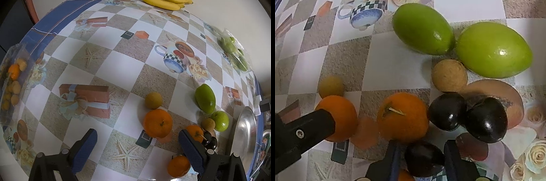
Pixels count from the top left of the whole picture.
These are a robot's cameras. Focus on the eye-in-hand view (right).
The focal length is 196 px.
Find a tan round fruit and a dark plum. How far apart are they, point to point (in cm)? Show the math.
Tan round fruit: at (450, 76), depth ≈ 12.8 cm
Dark plum: at (424, 158), depth ≈ 11.9 cm
Gap in the image plane ≈ 5.5 cm
Depth gap = 12.8 - 11.9 = 0.9 cm
Total distance = √(gap in the image plane² + depth gap²) = √(5.5² + 0.9²) = 5.6 cm
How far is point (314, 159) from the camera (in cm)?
17.6
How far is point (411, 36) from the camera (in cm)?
14.4
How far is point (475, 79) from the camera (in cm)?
14.4
